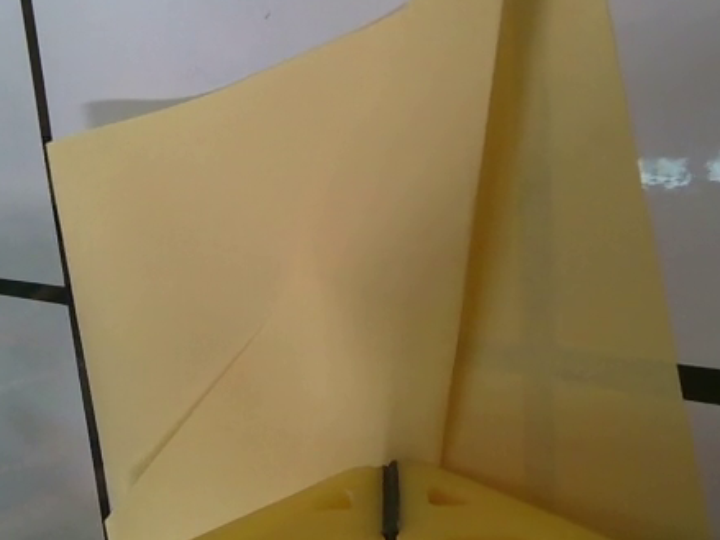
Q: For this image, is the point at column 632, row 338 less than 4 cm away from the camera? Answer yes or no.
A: no
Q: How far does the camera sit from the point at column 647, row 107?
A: 6.6 cm
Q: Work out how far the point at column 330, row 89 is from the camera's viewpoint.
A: 8.7 cm
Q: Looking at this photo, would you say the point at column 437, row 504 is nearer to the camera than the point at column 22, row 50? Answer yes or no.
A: yes
